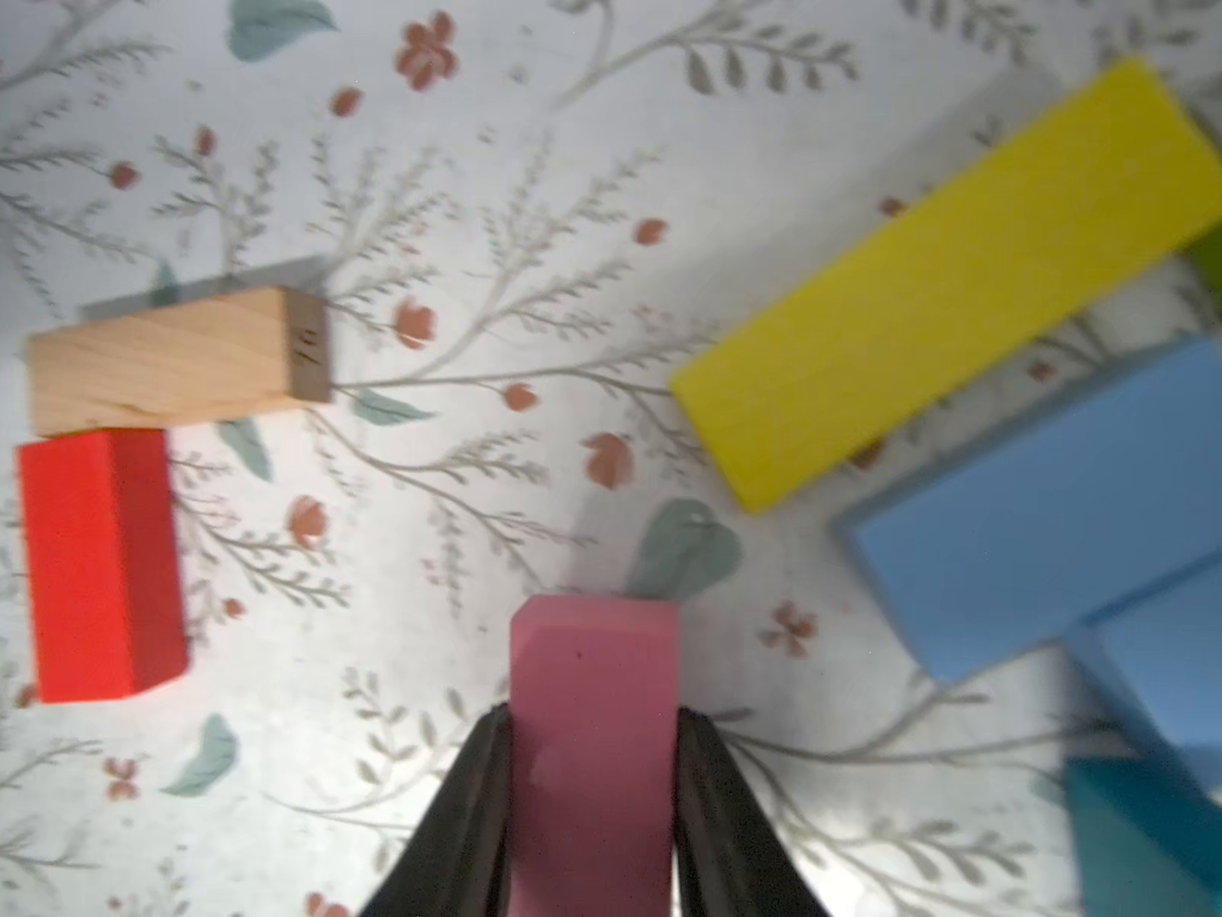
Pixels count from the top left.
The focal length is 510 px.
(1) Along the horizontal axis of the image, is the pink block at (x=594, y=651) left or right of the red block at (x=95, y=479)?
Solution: Right.
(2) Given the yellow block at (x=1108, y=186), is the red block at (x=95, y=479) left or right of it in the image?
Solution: Left.
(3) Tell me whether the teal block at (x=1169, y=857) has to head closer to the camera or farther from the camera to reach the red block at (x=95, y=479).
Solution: Farther.
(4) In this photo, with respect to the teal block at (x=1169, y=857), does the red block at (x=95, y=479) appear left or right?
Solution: Left.
